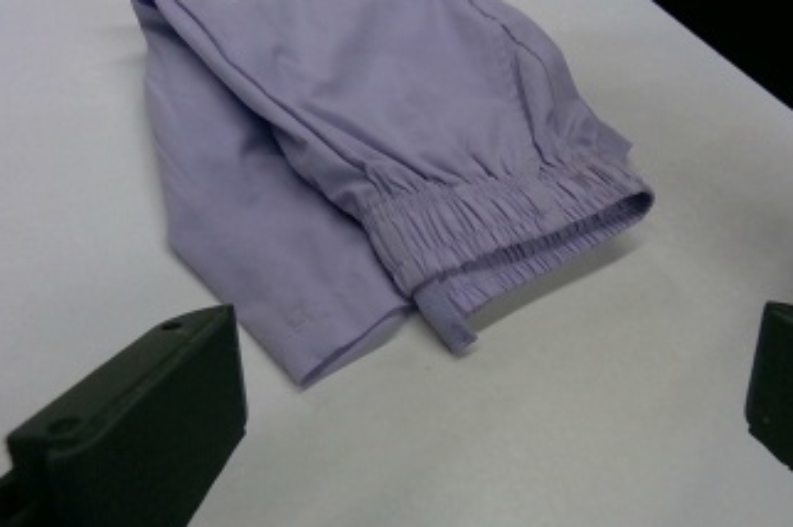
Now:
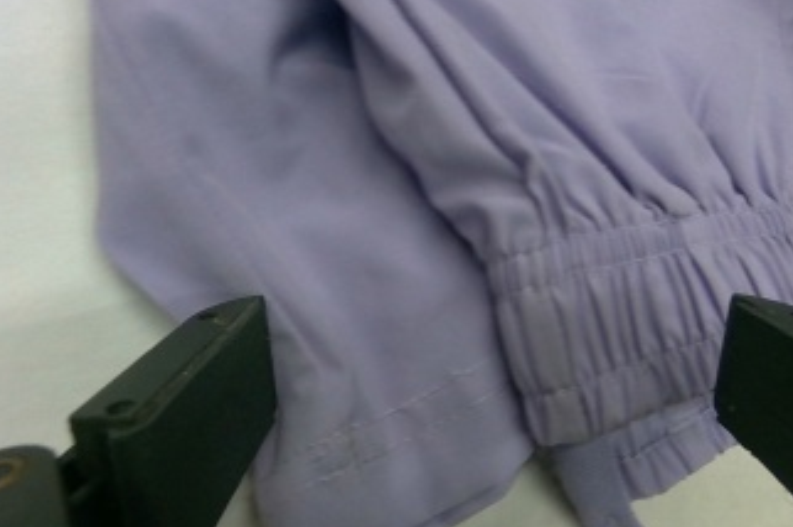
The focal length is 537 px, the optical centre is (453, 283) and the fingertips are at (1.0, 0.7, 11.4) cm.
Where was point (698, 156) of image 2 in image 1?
[461, 161]
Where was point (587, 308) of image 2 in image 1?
[410, 225]
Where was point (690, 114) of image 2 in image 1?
[457, 145]
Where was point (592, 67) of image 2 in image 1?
[403, 134]
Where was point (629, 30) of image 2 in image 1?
[417, 116]
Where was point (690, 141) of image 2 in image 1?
[456, 155]
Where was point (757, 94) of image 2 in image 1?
[496, 132]
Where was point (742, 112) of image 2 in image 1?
[488, 141]
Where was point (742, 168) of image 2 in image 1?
[492, 165]
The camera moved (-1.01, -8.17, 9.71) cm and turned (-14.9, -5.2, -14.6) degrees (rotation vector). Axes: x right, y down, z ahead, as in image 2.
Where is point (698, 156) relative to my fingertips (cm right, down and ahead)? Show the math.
Match in image 1: (461, 161)
Lens distortion: small
Corrected for the turn = (461, 161) rotated by (14.9, 5.2, 14.6) degrees = (566, 14)
Disparity in y = 14 - 156 = -142 px
Pixels from centre = 14 - 283 = -269 px
Depth = (focal length · move down - pixels from centre · move ahead) / disparity = (537 · (-8.17) - (-269) · 9.71) / (-142) = (-4387.29 - (-2611.99)) / (-142) = -1775.3 / (-142) = 12.5 cm
Right of the camera = (x - centre x) · depth / focal length = (698 - 453) · 12.5 / 537 = 5.7 cm
Down from the camera = (y - centre y) · depth / focal length = (156 - 283) · 12.5 / 537 = -3.0 cm
From the fingertips = (right, down, depth) - fingertips = (5.7, -3.0, 12.5) - (1.0, 0.7, 11.4) = (4.7, -3.7, 1.1) cm
Between the fingers? no
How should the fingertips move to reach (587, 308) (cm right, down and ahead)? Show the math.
Match in image 1: (410, 225)
Lens distortion: small
Corrected for the turn = (410, 225) rotated by (14.9, 5.2, 14.6) degrees = (493, 74)
Disparity in y = 74 - 308 = -234 px
Pixels from centre = 74 - 283 = -209 px
Depth = (focal length · move down - pixels from centre · move ahead) / disparity = (537 · (-8.17) - (-209) · 9.71) / (-234) = (-4387.29 - (-2029.39)) / (-234) = -2357.9 / (-234) = 10.1 cm
Right of the camera = (x - centre x) · depth / focal length = (587 - 453) · 10.1 / 537 = 2.5 cm
Down from the camera = (y - centre y) · depth / focal length = (308 - 283) · 10.1 / 537 = 0.5 cm
From the fingertips = (right, down, depth) - fingertips = (2.5, 0.5, 10.1) - (1.0, 0.7, 11.4) = (1.5, -0.2, -1.3) cm
Between the fingers? yes
